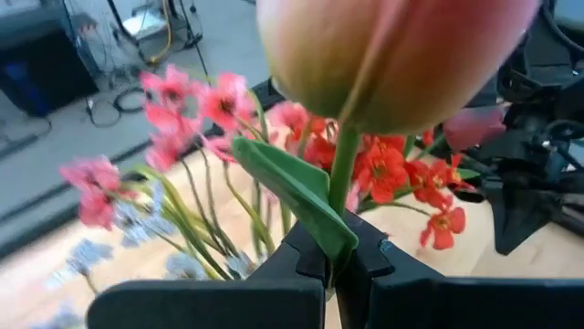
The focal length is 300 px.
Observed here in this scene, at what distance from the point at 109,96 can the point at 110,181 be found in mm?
2497

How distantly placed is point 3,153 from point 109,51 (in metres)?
1.257

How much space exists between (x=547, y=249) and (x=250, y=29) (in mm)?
3101

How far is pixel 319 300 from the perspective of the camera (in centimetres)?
3.5

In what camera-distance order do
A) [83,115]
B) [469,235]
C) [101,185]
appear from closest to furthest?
[101,185], [469,235], [83,115]

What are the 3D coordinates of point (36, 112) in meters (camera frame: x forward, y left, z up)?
(2.090, 1.850, 0.388)

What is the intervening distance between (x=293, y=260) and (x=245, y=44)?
9.965 ft

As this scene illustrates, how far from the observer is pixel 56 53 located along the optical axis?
78.53 inches

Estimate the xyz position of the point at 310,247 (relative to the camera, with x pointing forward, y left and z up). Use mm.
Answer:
(70, -4, -19)

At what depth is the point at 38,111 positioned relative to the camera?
209.5cm

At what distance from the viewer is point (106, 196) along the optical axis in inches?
7.91

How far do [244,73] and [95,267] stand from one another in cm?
220.8

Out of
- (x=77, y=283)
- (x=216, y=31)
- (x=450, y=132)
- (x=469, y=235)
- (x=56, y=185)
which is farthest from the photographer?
(x=216, y=31)

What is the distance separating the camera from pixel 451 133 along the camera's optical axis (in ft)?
0.826

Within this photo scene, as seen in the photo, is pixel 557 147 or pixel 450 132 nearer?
pixel 450 132

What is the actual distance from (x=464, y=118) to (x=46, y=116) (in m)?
2.702

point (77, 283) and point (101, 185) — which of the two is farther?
point (77, 283)

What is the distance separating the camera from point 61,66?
205.4 centimetres

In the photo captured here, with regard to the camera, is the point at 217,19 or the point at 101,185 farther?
the point at 217,19

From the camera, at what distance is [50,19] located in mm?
1893

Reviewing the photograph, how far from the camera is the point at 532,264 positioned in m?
0.483

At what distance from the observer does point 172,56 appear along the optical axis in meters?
2.621

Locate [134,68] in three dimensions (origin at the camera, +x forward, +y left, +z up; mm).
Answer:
(2504, 1367, 846)
